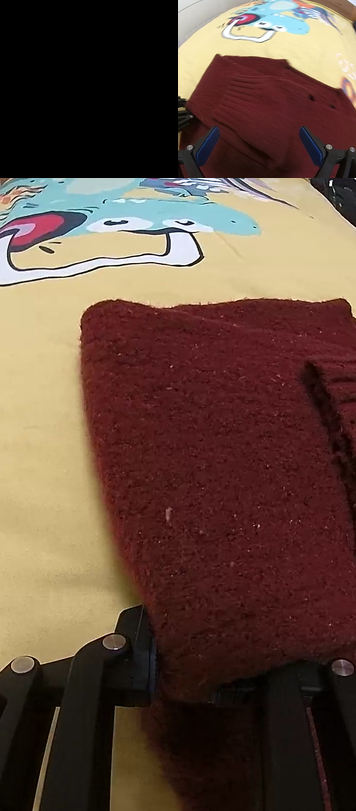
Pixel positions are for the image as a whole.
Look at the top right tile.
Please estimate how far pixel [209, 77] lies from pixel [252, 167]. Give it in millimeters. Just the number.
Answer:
221
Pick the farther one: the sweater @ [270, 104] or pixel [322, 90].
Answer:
pixel [322, 90]
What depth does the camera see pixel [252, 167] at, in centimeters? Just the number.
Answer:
12.9
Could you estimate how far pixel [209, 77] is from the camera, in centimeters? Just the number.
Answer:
20.2
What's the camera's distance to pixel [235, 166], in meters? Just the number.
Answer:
0.127
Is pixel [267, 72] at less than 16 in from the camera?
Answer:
Yes.
